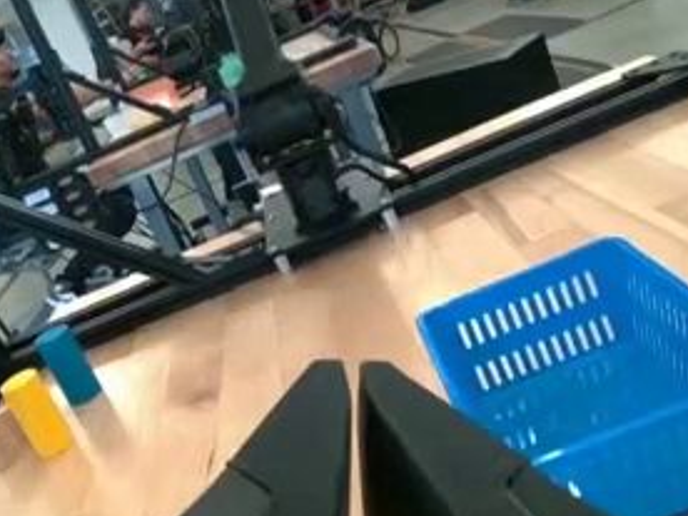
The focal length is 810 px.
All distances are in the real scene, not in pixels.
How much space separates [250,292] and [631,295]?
0.405 metres

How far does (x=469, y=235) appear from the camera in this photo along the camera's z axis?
679 mm

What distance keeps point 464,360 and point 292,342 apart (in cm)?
20.7

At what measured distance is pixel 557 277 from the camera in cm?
43.0

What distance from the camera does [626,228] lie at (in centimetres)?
58.2

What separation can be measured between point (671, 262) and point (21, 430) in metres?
0.512

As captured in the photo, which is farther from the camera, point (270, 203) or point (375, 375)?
point (270, 203)

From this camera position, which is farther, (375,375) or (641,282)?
(641,282)

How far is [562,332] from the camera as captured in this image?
43.7cm

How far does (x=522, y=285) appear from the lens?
0.431 metres

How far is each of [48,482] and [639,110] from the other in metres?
0.627

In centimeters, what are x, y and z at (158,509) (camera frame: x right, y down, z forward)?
(-11.0, 14.8, 46.8)

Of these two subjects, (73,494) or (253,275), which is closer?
(73,494)

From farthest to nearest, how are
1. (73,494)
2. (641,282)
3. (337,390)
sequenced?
(73,494), (641,282), (337,390)

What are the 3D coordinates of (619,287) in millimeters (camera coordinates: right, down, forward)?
(141, 15, 426)

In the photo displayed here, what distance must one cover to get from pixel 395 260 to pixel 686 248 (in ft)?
0.787

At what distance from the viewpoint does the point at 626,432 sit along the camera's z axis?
29.3 centimetres

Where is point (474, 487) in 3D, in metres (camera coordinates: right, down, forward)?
(0.011, 0.020, 0.070)

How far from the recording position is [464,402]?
41.4cm

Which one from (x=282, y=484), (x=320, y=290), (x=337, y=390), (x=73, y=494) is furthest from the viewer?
(x=320, y=290)

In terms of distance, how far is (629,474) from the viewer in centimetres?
30.4

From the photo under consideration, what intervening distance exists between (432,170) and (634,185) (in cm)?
23.1

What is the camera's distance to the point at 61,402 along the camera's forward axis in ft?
2.238
